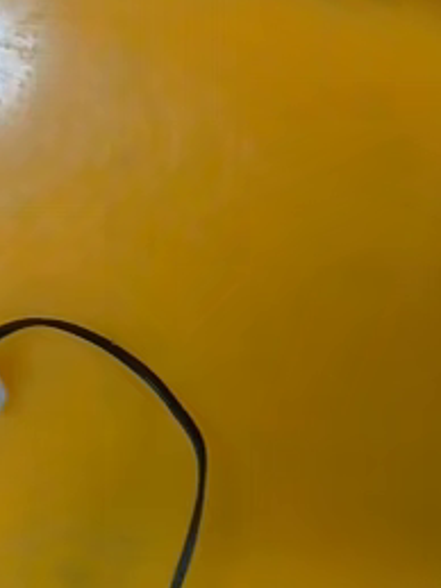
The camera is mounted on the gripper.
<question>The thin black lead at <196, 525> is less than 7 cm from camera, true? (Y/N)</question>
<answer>N</answer>
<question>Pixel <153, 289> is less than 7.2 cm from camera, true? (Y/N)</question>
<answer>N</answer>
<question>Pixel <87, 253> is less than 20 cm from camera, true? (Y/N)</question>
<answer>Y</answer>
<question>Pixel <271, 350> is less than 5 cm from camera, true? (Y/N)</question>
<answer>N</answer>
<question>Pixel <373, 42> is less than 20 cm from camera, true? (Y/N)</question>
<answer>Y</answer>
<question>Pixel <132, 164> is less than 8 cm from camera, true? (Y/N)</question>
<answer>N</answer>
